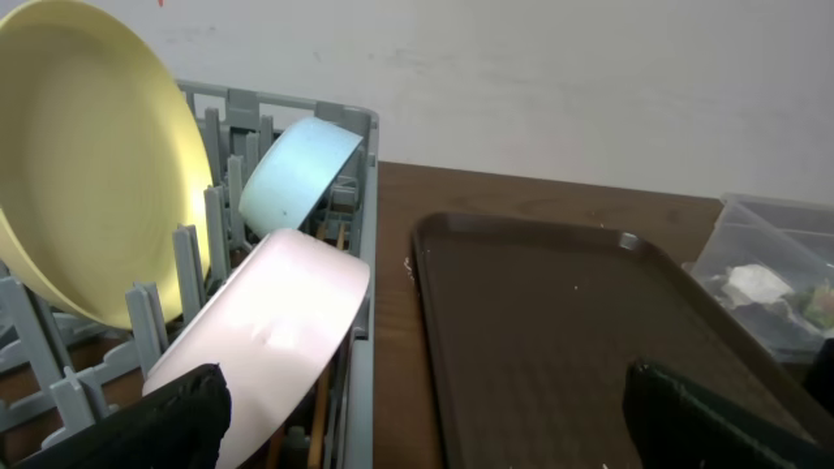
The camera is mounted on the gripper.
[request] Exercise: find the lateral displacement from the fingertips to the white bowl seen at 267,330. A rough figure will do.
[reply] Left: 6 cm.
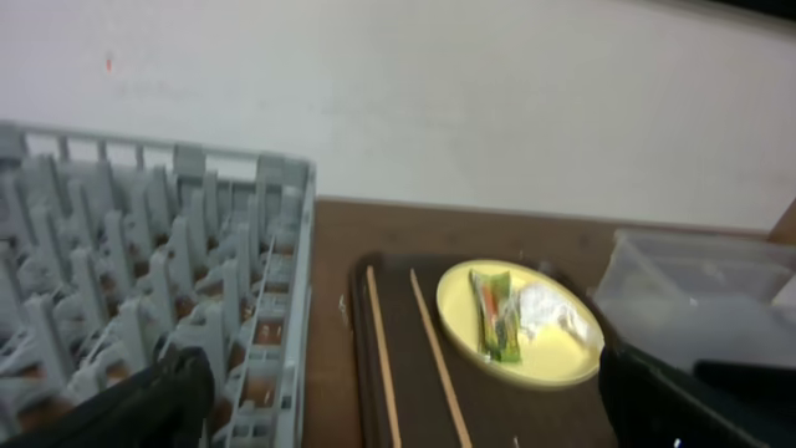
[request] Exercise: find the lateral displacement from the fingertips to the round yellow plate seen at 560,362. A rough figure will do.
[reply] Right: 16 cm.
